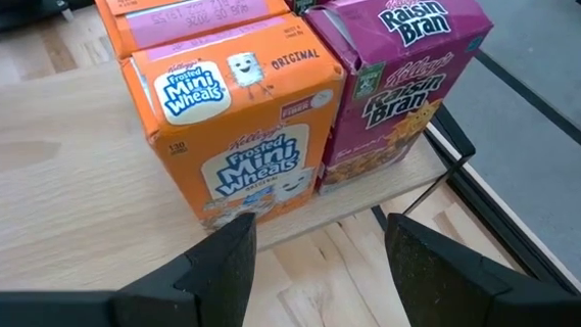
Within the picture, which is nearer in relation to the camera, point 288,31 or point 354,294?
point 288,31

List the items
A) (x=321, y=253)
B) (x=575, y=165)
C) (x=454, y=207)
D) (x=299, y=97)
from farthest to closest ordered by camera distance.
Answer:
(x=575, y=165) > (x=454, y=207) > (x=321, y=253) > (x=299, y=97)

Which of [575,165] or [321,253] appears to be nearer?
[321,253]

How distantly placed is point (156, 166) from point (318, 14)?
15.5 cm

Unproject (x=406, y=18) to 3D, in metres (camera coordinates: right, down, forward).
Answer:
(0.049, -0.060, 0.139)

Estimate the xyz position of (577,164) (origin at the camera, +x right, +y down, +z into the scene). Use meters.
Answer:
(1.241, 0.002, 1.414)

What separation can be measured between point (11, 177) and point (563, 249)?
1595 mm

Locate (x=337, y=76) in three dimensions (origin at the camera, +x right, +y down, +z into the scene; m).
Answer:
(0.018, -0.033, 0.126)

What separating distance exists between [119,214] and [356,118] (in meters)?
0.163

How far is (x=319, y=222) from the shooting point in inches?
8.85

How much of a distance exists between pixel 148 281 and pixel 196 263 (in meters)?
0.010

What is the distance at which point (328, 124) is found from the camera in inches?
5.94

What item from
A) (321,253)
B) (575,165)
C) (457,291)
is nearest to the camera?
(457,291)

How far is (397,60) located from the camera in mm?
136

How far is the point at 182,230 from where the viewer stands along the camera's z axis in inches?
8.33

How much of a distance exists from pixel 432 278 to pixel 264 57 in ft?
0.292

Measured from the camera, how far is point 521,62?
5.645 ft

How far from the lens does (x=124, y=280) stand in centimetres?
19.4

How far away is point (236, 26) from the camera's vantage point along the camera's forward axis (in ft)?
0.440

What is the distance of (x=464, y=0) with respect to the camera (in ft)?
0.480

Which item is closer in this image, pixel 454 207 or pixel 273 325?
pixel 273 325

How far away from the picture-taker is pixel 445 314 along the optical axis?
71mm

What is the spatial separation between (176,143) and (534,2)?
2.582 meters
